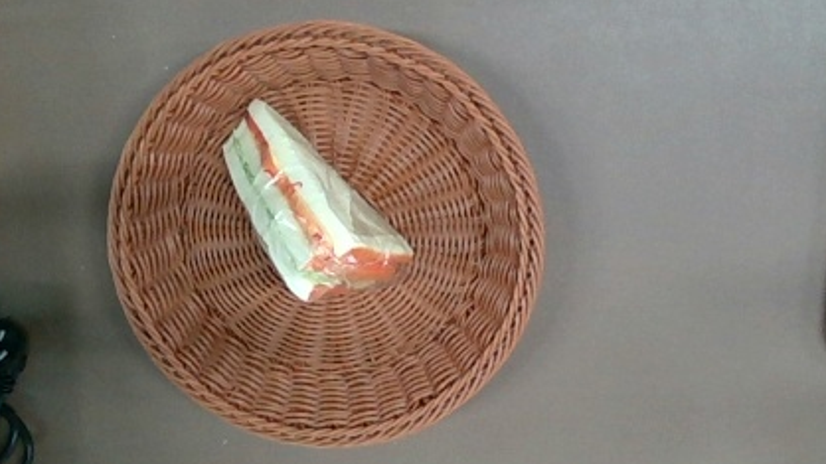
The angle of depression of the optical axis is 78°.
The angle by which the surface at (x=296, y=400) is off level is 51°.
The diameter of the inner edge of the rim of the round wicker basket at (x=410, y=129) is 27.3cm.
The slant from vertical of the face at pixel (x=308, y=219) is 51°.
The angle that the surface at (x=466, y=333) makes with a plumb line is 36°.
